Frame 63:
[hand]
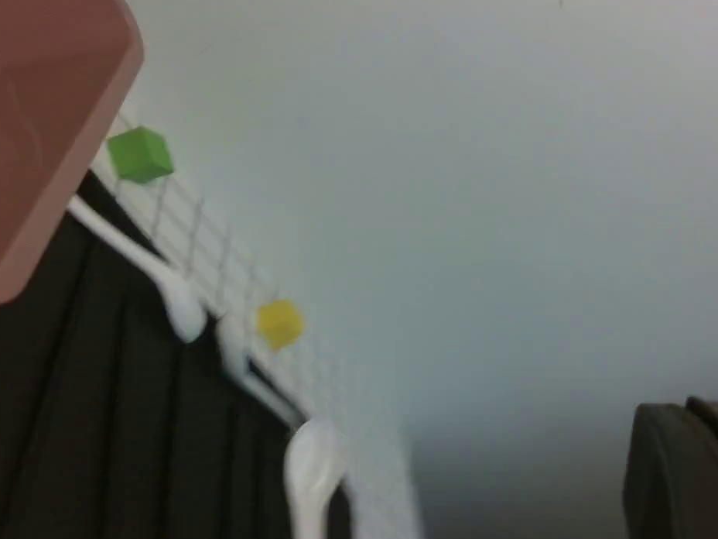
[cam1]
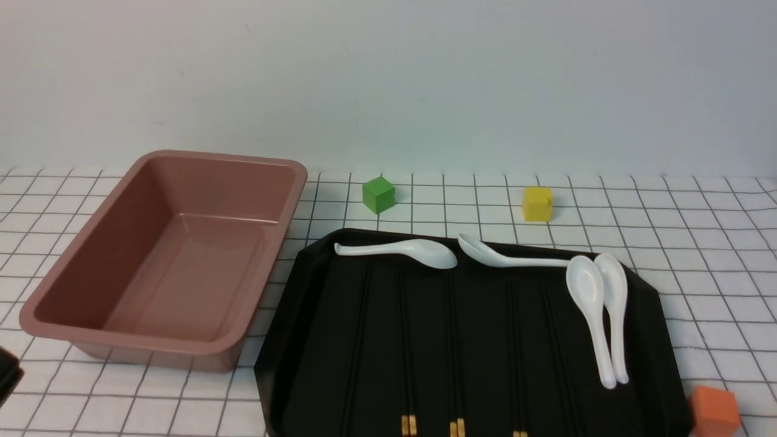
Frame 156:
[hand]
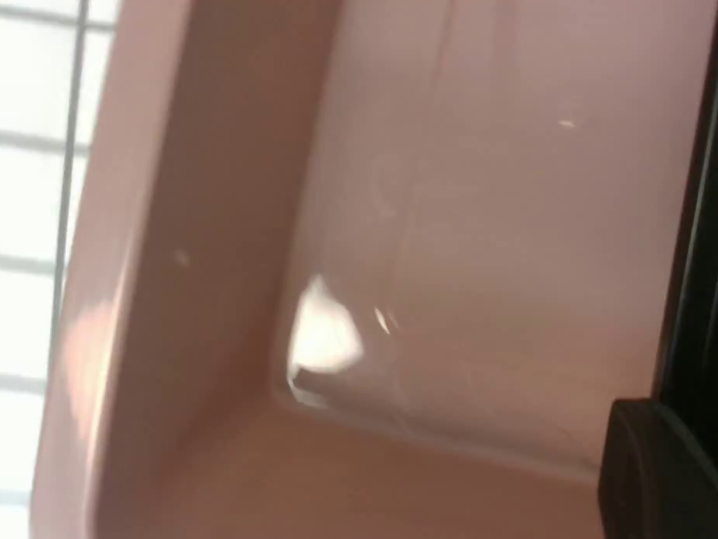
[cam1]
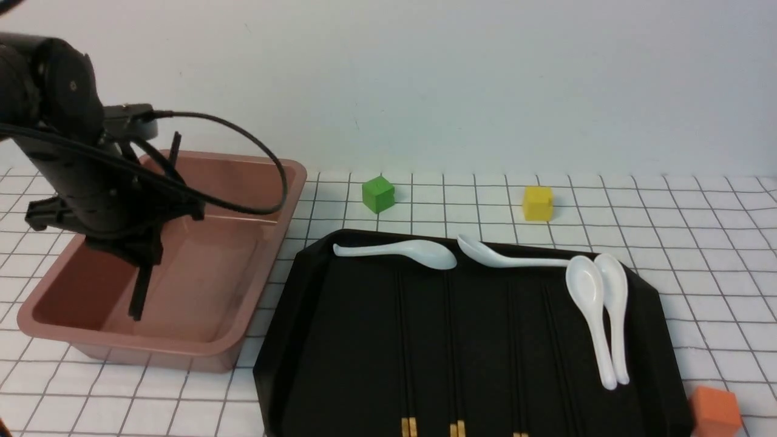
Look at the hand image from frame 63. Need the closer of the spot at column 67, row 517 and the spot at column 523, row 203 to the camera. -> the spot at column 67, row 517
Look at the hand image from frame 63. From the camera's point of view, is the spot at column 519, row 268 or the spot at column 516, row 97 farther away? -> the spot at column 519, row 268
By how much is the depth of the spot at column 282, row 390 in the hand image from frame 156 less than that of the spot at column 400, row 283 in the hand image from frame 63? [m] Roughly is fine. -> 0.56 metres
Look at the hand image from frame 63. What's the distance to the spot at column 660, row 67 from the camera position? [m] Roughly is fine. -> ~0.64 metres
